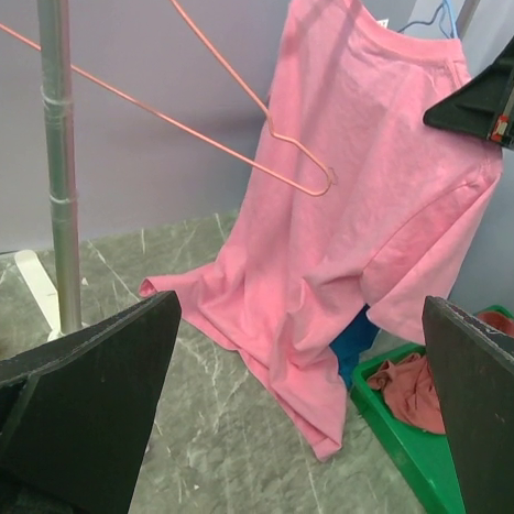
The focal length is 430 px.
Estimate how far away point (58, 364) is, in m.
0.083
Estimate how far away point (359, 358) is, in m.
0.693
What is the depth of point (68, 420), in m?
0.085
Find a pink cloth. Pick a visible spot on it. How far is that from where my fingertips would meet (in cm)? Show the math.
Where the fingertips would meet: at (300, 303), depth ≈ 14.9 cm
Pink cloth: at (383, 241), depth ≈ 45.7 cm
Ahead = object depth − fingertip depth = 45.7 − 14.9 = 30.8 cm
Right of the fingertips ≈ 7.6 cm
Down from the fingertips ≈ -2.9 cm
Straight-line distance = √(ahead² + right² + down²) = √(30.8² + 7.6² + (-2.9)²) = 31.9 cm
